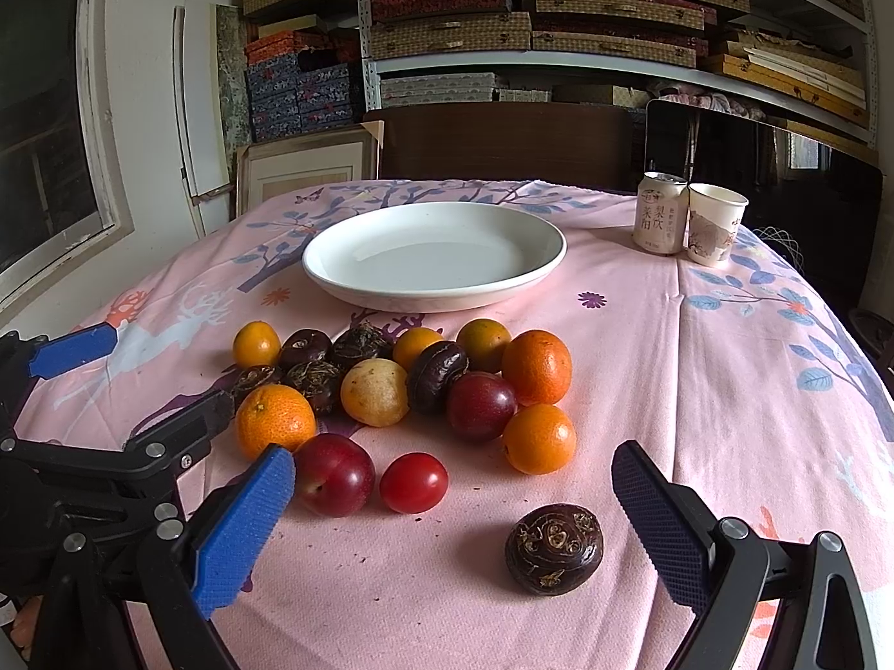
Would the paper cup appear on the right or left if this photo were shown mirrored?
Left.

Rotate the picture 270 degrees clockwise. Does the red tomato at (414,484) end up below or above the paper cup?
Below.

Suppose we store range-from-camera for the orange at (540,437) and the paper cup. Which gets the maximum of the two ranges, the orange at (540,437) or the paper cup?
The paper cup.

